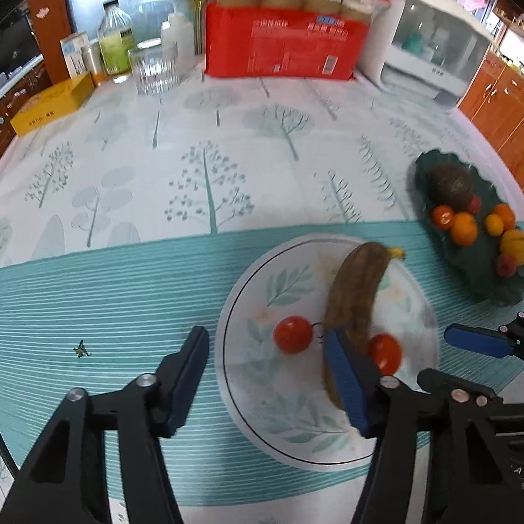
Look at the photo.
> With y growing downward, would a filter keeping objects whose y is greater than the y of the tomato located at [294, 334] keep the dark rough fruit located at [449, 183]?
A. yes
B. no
B. no
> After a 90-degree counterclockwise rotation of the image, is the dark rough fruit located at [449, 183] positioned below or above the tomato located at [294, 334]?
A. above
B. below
A. above
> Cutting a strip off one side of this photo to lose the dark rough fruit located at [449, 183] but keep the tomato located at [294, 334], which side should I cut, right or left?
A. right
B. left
A. right
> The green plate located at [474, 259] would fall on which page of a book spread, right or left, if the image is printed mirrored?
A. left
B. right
A. left
